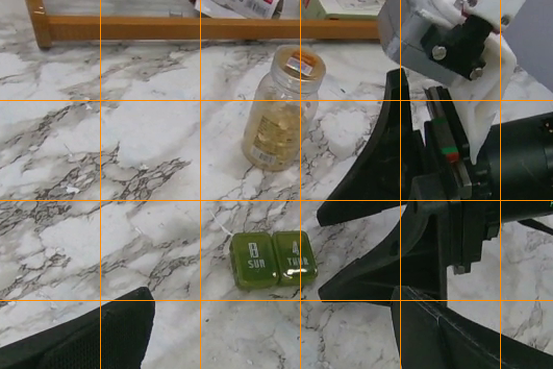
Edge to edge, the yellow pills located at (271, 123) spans 1.9 inches.
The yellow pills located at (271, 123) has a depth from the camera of 12.5 inches.
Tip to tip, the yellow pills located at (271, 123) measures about 4.0 inches.
